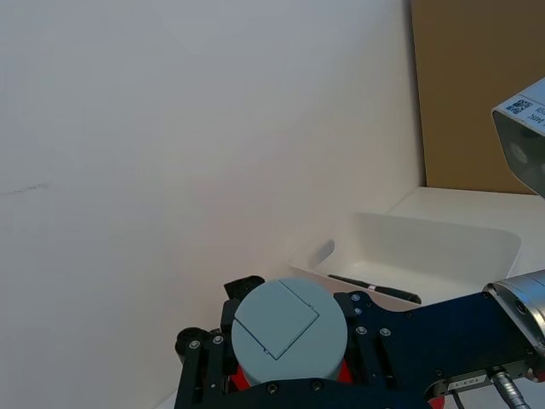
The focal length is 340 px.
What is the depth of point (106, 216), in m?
0.417
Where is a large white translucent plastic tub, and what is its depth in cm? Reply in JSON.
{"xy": [436, 260], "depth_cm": 57.2}
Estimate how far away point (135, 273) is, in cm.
44.9
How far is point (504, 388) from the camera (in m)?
0.177
